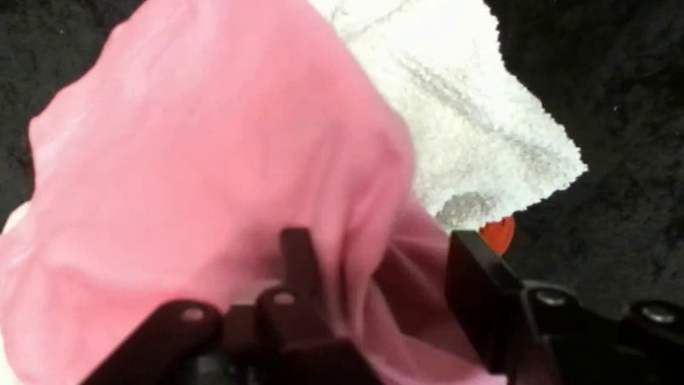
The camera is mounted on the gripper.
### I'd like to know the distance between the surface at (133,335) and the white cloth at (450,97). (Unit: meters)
0.119 meters

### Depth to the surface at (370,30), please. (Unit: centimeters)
18.9 centimeters

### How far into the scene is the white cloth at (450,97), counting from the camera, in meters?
0.188 meters

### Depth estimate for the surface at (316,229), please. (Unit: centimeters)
16.0 centimeters

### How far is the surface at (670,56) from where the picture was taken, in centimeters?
35.9 centimeters

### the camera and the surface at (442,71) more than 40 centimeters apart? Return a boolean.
false

